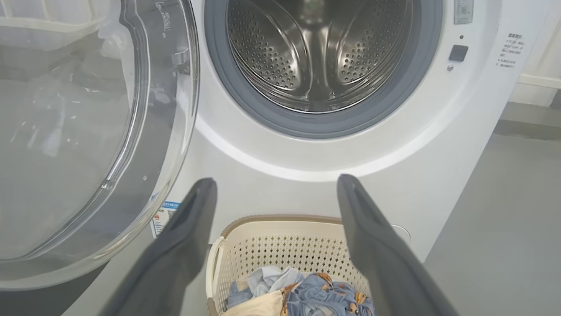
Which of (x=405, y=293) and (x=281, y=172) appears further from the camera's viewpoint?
(x=281, y=172)

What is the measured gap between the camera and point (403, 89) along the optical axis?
0.448m

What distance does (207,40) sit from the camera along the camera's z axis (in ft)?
1.345

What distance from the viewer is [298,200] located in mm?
562

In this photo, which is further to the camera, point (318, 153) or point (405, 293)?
point (318, 153)

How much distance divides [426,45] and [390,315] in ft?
1.394

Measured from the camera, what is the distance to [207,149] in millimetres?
503

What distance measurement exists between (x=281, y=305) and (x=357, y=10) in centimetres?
44.4

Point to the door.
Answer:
[31, 99]

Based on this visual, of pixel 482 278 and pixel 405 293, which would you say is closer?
pixel 405 293

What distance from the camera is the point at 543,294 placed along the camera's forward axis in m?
0.624

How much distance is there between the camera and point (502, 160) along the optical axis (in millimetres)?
1068

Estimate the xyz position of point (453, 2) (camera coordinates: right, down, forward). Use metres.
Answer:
(0.224, -0.201, 0.376)

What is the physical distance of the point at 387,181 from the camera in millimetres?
525

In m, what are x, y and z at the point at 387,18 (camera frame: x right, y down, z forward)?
(0.149, -0.195, 0.412)

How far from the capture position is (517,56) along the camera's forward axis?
1.290 feet

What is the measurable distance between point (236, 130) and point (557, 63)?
144.1 centimetres

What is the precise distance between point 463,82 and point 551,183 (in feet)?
2.757
